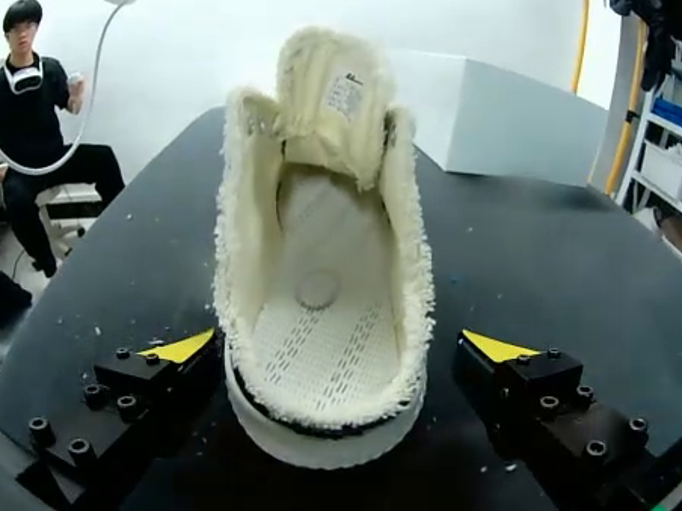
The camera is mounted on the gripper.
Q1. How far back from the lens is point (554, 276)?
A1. Roughly 20.4 cm.

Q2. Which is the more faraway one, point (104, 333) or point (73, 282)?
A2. Point (73, 282).

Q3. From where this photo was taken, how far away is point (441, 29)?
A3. Roughly 122.5 cm.

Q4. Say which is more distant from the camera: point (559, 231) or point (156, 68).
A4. Point (156, 68).

